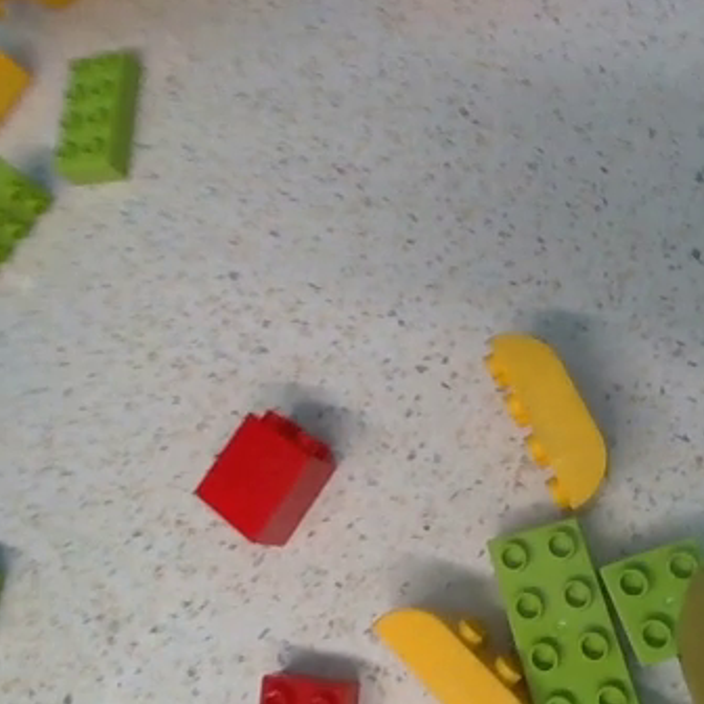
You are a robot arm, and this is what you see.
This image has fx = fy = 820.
If you flipped this picture across its vertical axis, on which side of the red lego at (x=271, y=470) would the light green lego at (x=1, y=204) be: right or left?
right

If the box drawn around the light green lego at (x=1, y=204) is expanded until it covers the red lego at (x=271, y=470) too, which vertical edge of the box stays where it was, the right or left one?
left

